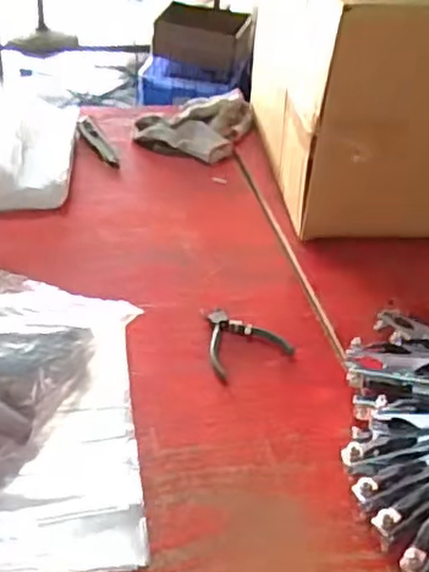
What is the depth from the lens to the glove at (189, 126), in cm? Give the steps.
Opposite edges: (133, 140), (252, 112)
Real size across the line of sight ≈ 21.9 cm
Size in pixels = √((252 − 133)² + (140 − 112)²) = 122 px
Focal length ≈ 700 px
Depth = focal length × real size ÷ size in pixels = 700 × 21.9 ÷ 122 = 125.7 cm
